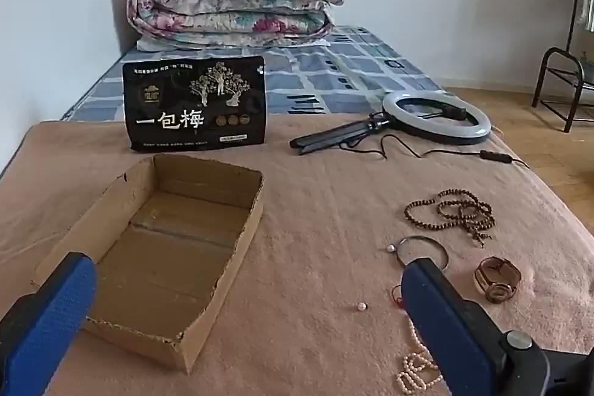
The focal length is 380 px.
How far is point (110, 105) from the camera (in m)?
0.849
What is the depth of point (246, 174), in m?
0.467
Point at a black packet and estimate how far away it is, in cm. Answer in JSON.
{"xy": [191, 104], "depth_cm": 60.7}
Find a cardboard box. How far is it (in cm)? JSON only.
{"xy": [168, 236], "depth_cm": 44.2}
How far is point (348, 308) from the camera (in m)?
0.350
